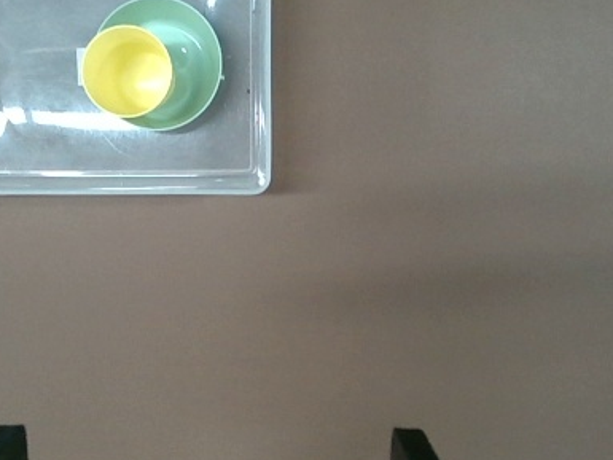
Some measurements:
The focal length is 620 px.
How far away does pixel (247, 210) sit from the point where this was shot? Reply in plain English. I'd say 61.6 cm.
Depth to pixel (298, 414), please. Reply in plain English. Looks like 64.8 cm.
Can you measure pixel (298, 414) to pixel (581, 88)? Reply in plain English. 43.3 cm or so.
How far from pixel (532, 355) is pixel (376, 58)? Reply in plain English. Roughly 34.4 cm in a straight line.
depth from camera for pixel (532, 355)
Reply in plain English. Its depth is about 66.0 cm.
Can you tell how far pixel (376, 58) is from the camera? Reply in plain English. The depth is 60.7 cm.
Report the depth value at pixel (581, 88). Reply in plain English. Looks like 62.8 cm.
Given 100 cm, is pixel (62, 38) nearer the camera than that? Yes.
